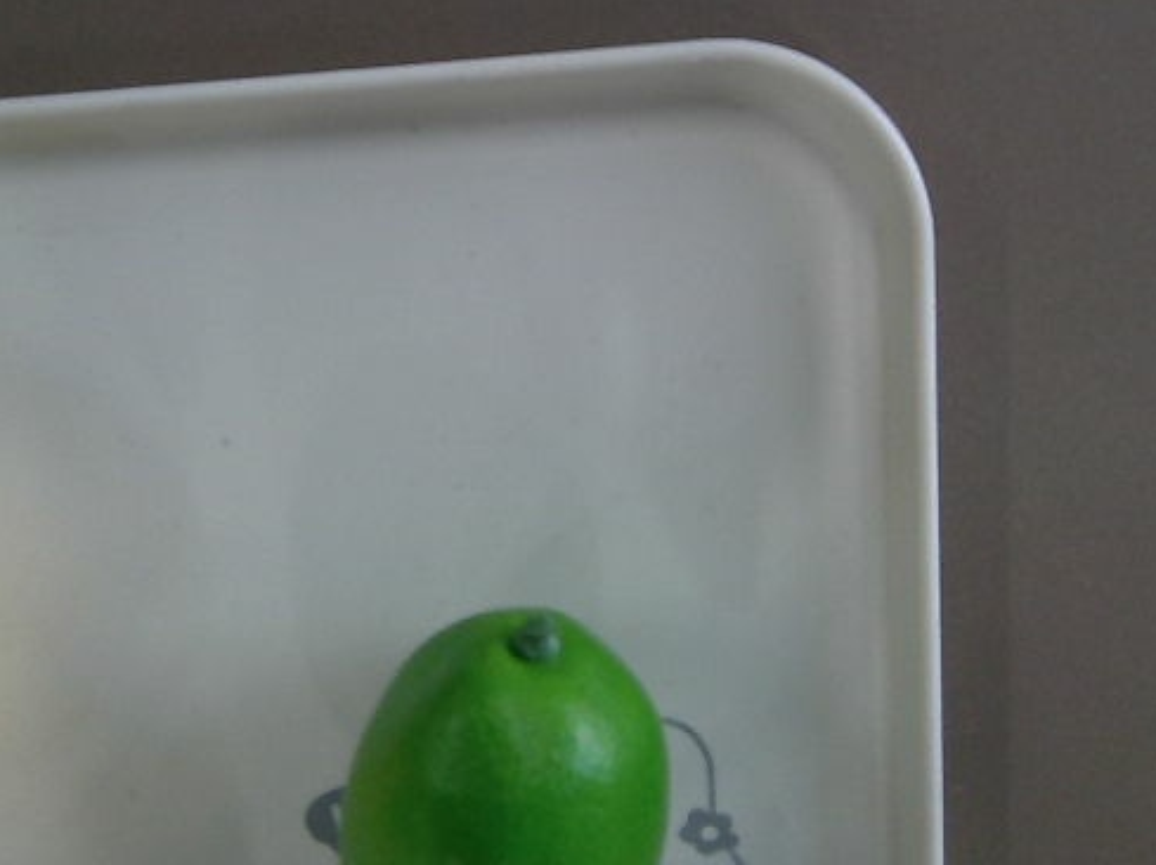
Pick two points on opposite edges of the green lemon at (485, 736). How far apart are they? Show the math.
Real span ≈ 4.9 cm
Edge pixels: (362, 736), (665, 736)
Apparent span = 665 − 362 = 303 px
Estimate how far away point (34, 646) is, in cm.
20.9
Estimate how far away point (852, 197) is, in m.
0.19
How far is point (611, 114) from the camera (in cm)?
18.6
